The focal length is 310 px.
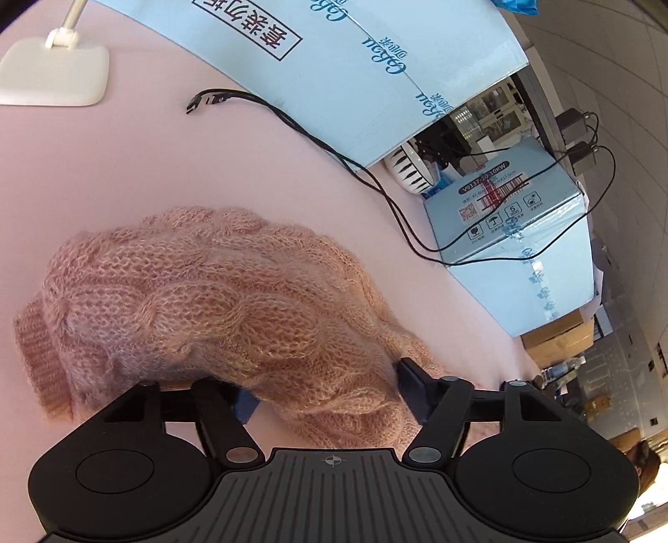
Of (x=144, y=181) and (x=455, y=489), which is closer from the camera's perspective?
(x=455, y=489)

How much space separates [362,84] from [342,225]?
0.539 feet

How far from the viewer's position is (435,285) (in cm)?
44.1

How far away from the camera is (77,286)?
8.2cm

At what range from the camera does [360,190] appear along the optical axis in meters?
0.382

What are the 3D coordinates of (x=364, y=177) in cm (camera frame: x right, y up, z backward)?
(4.2, 15.6, -41.4)

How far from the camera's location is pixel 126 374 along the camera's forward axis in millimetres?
86

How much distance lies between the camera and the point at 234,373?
0.322ft

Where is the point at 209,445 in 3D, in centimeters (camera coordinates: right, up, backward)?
(-3.1, -3.9, -6.6)

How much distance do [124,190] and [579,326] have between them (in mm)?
1176

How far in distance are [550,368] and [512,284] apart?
2.968 feet

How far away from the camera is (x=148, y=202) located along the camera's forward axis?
152 mm

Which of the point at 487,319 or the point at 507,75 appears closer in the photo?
the point at 507,75

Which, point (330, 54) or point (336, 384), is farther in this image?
point (330, 54)

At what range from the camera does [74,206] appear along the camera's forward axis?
11.4 cm

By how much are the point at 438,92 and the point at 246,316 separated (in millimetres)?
331

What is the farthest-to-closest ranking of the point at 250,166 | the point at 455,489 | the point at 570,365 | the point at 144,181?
the point at 570,365, the point at 250,166, the point at 144,181, the point at 455,489

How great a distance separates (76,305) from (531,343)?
3.766 feet

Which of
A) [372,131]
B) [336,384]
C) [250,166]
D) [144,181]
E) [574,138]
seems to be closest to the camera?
[336,384]

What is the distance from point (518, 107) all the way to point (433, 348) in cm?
431.7

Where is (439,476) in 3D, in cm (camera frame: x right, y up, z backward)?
(2.1, -3.8, -5.2)

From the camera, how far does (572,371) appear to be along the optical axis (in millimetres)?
1039

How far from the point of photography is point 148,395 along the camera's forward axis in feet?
0.260
